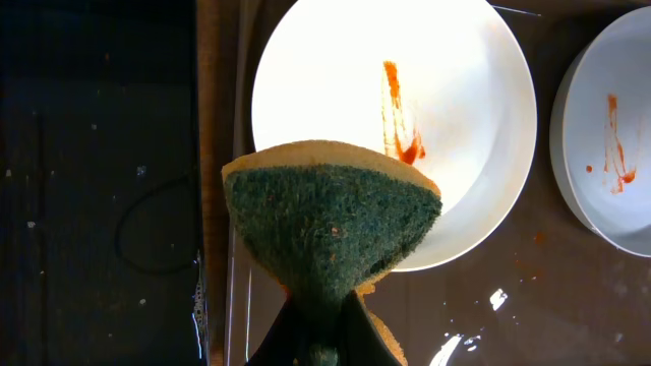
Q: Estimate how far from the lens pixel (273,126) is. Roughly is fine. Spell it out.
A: Eight inches
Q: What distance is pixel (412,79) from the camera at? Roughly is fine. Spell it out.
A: Nine inches
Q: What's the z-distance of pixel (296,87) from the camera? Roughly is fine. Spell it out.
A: Eight inches
